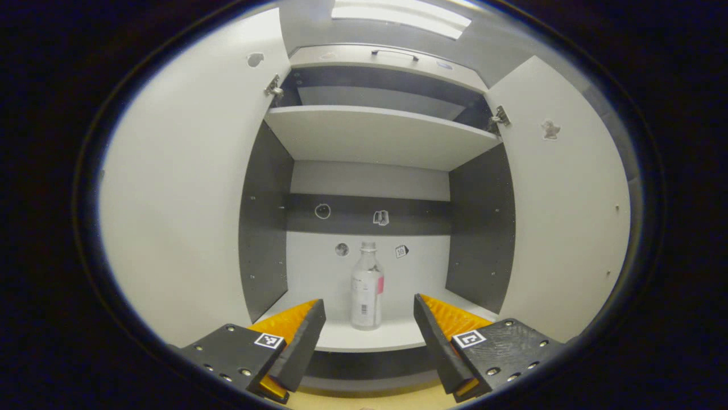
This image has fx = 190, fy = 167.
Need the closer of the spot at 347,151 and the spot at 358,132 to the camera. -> the spot at 358,132
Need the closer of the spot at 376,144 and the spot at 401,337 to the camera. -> the spot at 401,337
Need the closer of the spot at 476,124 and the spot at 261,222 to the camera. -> the spot at 261,222
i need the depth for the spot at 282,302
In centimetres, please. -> 36.7 cm
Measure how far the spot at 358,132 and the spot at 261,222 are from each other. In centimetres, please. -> 28.4 cm
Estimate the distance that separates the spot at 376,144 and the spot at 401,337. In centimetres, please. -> 47.5 cm
